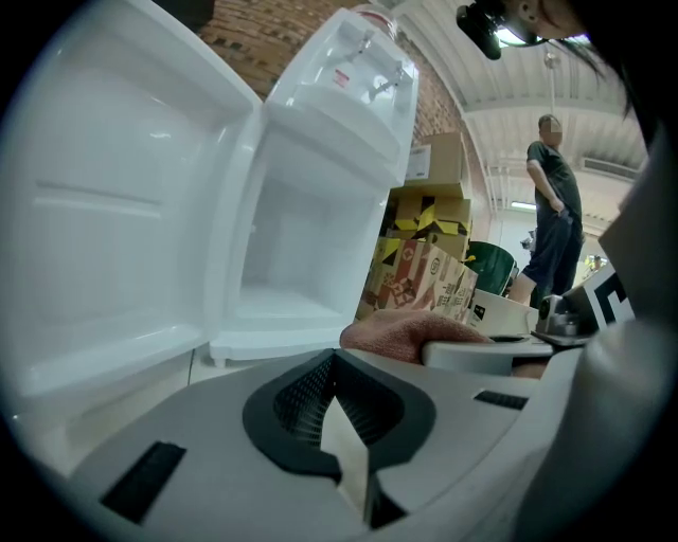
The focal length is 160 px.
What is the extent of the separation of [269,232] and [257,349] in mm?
272

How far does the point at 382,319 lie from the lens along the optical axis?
0.495ft

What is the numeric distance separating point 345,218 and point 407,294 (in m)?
0.27

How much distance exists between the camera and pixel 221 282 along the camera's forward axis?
0.612 feet

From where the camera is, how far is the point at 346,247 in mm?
382

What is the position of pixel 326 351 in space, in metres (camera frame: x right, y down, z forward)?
(-0.008, 0.053, 0.098)

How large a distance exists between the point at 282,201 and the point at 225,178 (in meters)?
0.23

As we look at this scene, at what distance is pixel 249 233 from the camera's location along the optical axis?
21.4 cm

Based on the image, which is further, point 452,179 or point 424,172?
point 424,172

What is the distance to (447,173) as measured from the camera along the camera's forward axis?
42.3 cm

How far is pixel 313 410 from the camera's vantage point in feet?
0.25

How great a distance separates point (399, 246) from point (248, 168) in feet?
1.40

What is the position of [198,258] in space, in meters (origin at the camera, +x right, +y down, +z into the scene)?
(-0.169, -0.014, 0.156)

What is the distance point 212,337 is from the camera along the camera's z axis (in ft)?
0.61

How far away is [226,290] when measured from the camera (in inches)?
7.95

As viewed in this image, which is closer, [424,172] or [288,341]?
[288,341]

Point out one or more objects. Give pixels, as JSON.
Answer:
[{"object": "person", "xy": [552, 201]}]

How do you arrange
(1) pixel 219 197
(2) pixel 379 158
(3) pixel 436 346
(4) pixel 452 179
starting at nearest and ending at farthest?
(3) pixel 436 346 < (1) pixel 219 197 < (2) pixel 379 158 < (4) pixel 452 179
